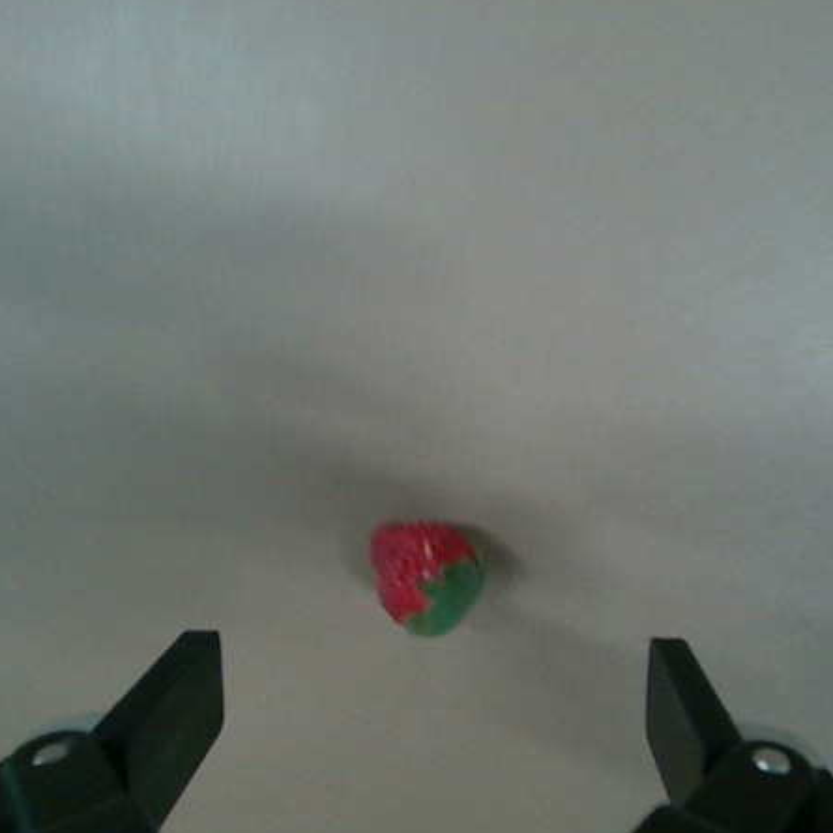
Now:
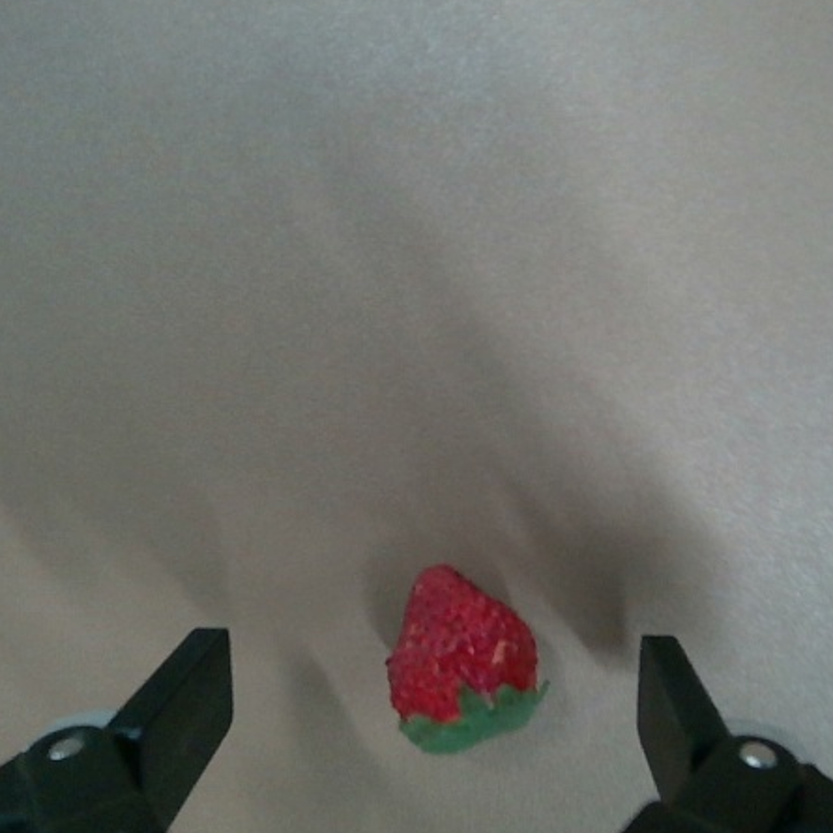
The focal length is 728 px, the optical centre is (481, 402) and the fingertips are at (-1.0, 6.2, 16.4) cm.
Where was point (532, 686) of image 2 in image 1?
[473, 559]
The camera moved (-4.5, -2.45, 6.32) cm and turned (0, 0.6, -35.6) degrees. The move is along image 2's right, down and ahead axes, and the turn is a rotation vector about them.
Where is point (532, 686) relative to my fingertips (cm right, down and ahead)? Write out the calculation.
Same point in image 1: (473, 559)
Lens distortion: small
With the camera's turn undone = (473, 559) rotated by (0, -0.6, 35.6) degrees = (376, 523)
Disparity in y = 523 - 686 = -163 px
Pixels from centre = 523 - 402 = 121 px
Depth = (focal length * move down - pixels from centre * move ahead) / disparity = (728 * (-2.45) - 121 * 6.32) / (-163) = (-1783.6 - 764.72) / (-163) = -2548.32 / (-163) = 15.6 cm
Right of the camera = (x - centre x) * depth / focal length = (532 - 481) * 15.6 / 728 = 1.1 cm
Down from the camera = (y - centre y) * depth / focal length = (686 - 402) * 15.6 / 728 = 6.1 cm
Offset = (right, down, depth) - fingertips = (1.1, 6.1, 15.6) - (-1.0, 6.2, 16.4) = (2.1, -0.1, -0.8) cm
Between the fingers? maybe
